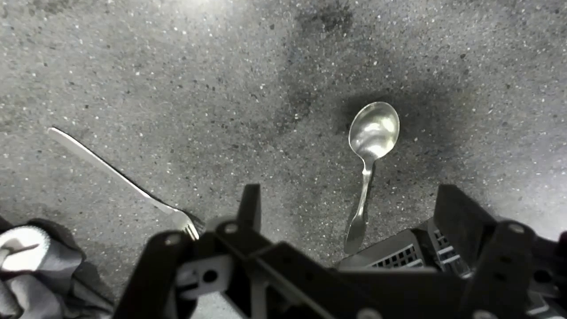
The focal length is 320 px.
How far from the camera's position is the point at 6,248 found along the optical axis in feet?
1.155

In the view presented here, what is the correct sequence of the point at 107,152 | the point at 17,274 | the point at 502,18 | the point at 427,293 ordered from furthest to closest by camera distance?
the point at 17,274 > the point at 107,152 > the point at 502,18 > the point at 427,293

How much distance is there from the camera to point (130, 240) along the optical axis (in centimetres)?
36.1

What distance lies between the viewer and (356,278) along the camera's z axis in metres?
0.090

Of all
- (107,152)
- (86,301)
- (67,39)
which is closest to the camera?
(67,39)

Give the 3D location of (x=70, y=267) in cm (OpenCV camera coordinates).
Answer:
(-25.1, 12.5, 37.9)

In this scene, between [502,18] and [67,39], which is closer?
[502,18]

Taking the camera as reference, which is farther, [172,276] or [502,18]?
[502,18]

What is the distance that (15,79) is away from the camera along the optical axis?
0.278 metres

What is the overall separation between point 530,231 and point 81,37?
309 millimetres

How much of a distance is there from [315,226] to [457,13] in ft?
0.706

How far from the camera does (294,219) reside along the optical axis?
32.6 centimetres

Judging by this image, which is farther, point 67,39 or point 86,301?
point 86,301

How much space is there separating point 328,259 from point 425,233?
0.104 metres

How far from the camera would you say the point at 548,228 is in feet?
0.987

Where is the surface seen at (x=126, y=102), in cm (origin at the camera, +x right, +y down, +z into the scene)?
(-13.7, -5.0, 27.9)

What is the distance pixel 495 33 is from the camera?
0.225 meters

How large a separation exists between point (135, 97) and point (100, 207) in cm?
13.9

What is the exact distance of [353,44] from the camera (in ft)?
0.782

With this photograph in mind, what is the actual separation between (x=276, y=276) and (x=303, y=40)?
0.643 feet

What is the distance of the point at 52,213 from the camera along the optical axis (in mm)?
353

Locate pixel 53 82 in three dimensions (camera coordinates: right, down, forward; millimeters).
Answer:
(-197, -66, 276)

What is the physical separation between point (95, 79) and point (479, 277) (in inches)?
11.69
